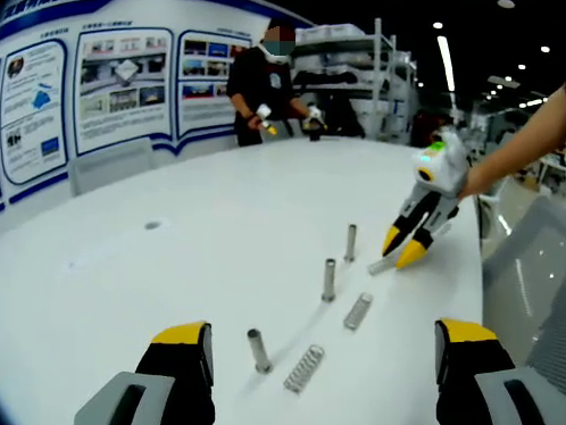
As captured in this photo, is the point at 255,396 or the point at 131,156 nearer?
the point at 255,396

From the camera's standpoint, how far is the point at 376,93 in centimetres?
193.2

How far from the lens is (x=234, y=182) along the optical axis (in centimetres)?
72.7

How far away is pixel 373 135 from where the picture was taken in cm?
227.7

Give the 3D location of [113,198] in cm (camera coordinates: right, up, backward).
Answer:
(-56.9, 4.5, -65.3)

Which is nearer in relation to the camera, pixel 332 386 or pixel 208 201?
pixel 332 386

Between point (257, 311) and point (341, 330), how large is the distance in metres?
0.100

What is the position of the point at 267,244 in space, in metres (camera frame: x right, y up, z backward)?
(-0.026, -0.054, -0.402)

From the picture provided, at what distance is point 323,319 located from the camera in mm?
251

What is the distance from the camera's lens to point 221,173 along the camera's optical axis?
0.843 m

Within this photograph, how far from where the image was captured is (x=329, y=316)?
0.255m

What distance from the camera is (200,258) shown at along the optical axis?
37.0cm

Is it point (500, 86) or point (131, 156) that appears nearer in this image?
point (131, 156)

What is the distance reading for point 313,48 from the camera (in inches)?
94.89

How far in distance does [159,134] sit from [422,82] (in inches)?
205.25

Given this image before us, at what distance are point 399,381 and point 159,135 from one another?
93.25 inches

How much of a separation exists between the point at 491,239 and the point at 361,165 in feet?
2.369
